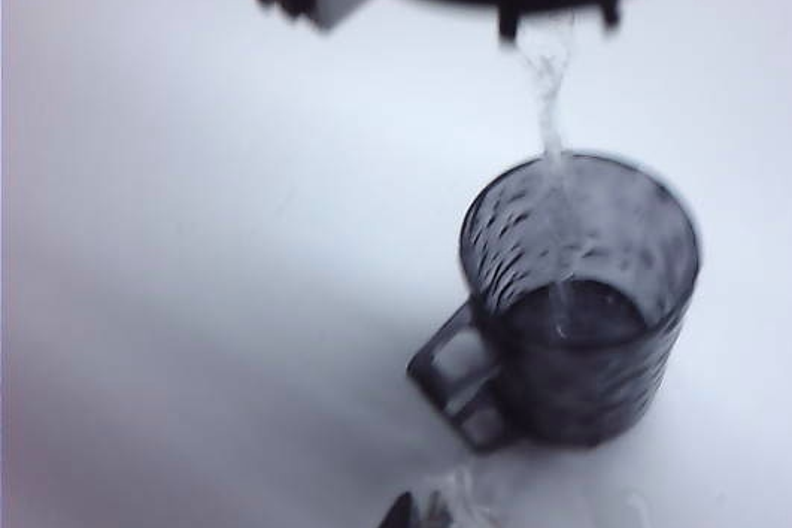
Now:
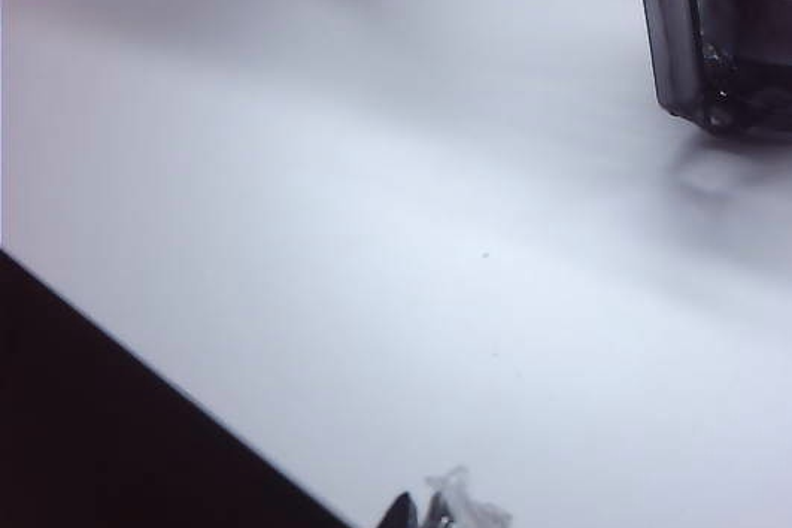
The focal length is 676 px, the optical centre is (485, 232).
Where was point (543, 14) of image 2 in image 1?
[391, 253]
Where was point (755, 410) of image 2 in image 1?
out of view
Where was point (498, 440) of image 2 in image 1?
out of view
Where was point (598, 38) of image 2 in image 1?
[433, 294]
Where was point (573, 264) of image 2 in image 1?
out of view
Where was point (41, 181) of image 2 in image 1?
out of view
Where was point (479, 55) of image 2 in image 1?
[330, 295]
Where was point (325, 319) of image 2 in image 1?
out of view
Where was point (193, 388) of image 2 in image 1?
out of view
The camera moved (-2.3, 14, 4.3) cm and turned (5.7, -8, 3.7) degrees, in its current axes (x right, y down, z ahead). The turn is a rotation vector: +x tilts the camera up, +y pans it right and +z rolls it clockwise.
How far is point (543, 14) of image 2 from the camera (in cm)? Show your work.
In image 1: (391, 253)
Lens distortion: small
Corrected for the turn = (391, 253) rotated by (-5.7, 8, -3.7) degrees = (489, 323)
Disparity in y = 323 − 14 = 309 px
Pixels from centre = 323 − 232 = 91 px
Depth = (focal length × move down − pixels from centre × move ahead) / disparity = (676 × 14 − 91 × 4.3) / 309 = (9464 − 391.3) / 309 = 9072.7 / 309 = 29.4 cm
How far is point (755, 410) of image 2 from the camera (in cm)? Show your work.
In image 1: out of view, so can't triangulate
Depth by eye ≈ 16.2 cm
